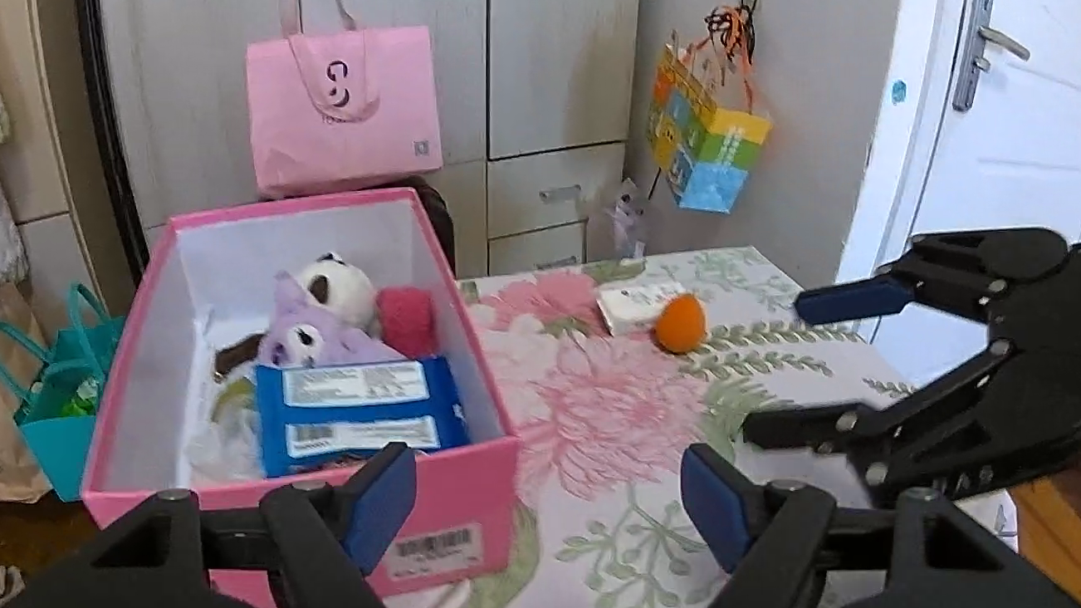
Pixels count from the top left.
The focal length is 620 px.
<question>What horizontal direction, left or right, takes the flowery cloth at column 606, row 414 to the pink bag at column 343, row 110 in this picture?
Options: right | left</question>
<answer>left</answer>
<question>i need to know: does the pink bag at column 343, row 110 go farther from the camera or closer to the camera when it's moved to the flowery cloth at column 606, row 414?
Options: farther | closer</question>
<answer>closer</answer>
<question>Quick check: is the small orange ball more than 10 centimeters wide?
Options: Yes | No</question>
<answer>No</answer>
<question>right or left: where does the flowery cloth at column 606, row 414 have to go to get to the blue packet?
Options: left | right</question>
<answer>left</answer>
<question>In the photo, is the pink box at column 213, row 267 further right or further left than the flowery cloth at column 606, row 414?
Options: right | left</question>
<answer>left</answer>
